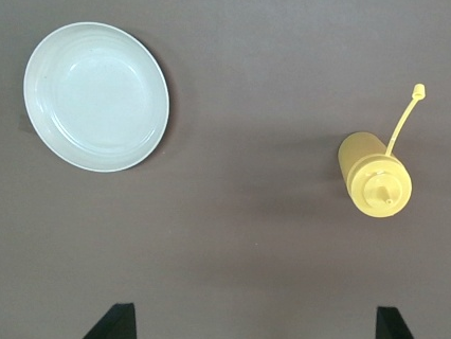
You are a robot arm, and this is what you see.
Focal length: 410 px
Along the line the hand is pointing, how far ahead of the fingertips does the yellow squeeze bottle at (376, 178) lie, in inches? 9.5 inches
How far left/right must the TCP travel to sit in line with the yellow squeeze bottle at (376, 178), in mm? right: 102 millimeters
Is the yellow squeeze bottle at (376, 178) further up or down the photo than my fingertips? up
